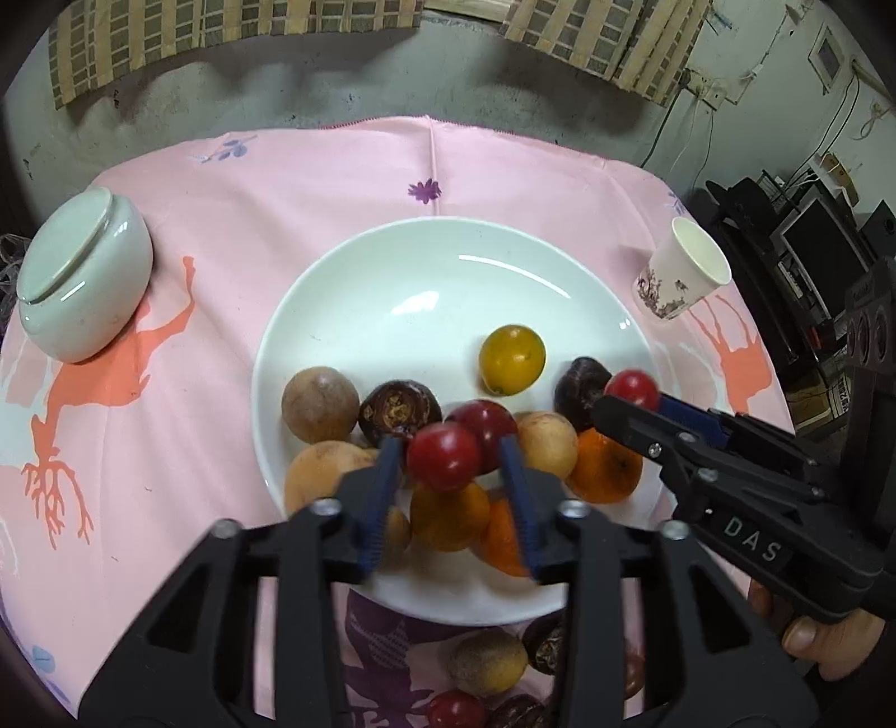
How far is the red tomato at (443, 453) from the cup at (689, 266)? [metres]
about 0.239 metres

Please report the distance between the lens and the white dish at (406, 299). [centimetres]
about 22.5 centimetres

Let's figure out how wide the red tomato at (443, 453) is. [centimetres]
about 2.5 centimetres

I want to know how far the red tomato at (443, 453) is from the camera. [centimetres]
about 11.0 centimetres

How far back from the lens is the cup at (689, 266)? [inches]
about 8.4 inches

